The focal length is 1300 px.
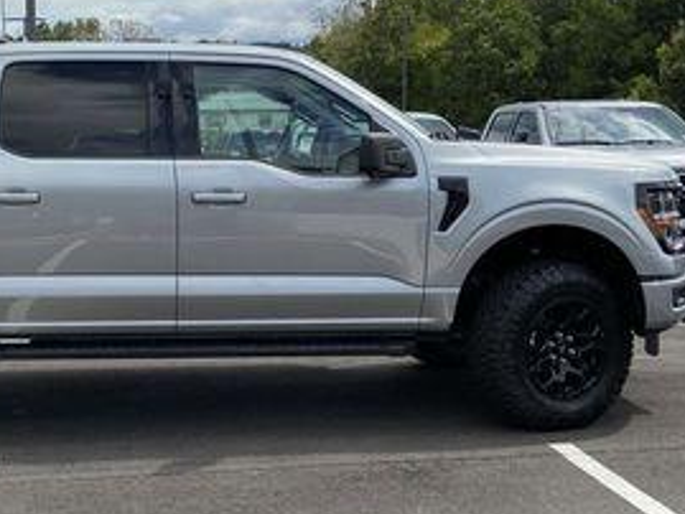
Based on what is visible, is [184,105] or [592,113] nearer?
[184,105]

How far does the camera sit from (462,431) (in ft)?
23.4

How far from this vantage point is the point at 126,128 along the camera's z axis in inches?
258

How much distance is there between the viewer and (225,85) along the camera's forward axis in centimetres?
671

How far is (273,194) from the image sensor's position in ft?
21.6

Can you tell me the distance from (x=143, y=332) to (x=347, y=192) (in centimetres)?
126

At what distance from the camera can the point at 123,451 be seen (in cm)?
653

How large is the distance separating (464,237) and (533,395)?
2.96ft

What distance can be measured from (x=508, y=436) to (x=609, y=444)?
0.51 meters

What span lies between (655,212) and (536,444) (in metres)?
1.40

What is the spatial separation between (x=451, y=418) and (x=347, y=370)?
1429 mm

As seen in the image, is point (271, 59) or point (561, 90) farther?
point (561, 90)

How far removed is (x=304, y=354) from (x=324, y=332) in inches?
8.4

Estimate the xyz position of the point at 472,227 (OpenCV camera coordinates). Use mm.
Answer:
(657, -150, 6830)

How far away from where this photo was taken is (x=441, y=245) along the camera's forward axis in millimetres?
6803

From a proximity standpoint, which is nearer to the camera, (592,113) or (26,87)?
(26,87)

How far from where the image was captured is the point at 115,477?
6.08 meters

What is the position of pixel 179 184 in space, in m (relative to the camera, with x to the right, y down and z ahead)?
(-0.81, -0.36, 6.47)

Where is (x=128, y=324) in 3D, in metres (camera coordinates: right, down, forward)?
(-1.08, 0.34, 6.55)

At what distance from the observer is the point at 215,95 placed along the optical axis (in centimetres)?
668

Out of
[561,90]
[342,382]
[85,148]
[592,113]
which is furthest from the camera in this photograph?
[561,90]

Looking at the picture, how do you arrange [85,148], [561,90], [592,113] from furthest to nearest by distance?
[561,90] > [592,113] > [85,148]

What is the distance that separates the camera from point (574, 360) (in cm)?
711
